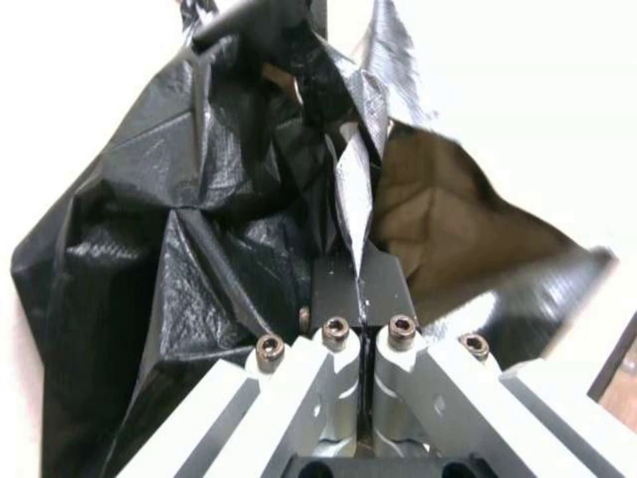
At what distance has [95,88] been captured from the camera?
0.682ft

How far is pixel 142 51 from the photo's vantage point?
22.0 centimetres

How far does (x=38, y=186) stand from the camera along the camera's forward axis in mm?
196

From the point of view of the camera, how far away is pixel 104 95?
21.1 centimetres

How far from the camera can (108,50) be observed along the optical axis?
210 mm

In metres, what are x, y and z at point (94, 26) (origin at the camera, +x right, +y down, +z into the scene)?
(-0.144, -0.104, 0.206)

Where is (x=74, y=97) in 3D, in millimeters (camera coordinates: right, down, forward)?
(-154, -69, 203)

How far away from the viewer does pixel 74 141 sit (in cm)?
20.4

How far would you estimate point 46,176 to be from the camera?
19.8 centimetres

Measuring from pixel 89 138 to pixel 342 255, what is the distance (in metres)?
0.183

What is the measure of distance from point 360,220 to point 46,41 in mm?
209

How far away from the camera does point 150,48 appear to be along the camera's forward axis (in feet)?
0.731
